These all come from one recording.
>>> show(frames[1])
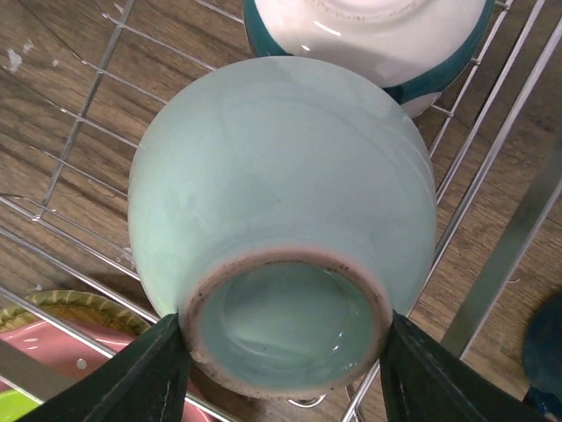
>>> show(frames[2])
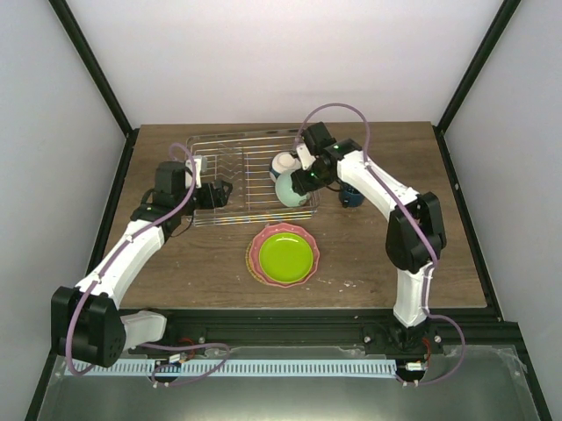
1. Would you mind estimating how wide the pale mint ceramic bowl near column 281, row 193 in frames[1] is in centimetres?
9.2 cm
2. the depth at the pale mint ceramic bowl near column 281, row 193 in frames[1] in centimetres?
8.3 cm
